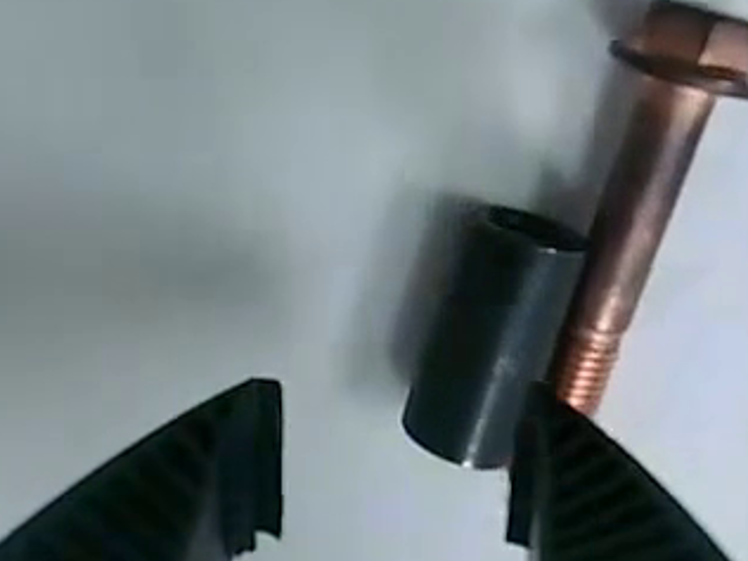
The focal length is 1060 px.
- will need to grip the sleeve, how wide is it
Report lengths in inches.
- 0.7 inches
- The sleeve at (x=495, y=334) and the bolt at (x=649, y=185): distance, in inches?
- 1.1 inches
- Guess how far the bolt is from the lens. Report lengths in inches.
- 5.6 inches
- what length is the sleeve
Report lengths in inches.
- 1.4 inches
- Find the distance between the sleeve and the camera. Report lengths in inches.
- 5.6 inches
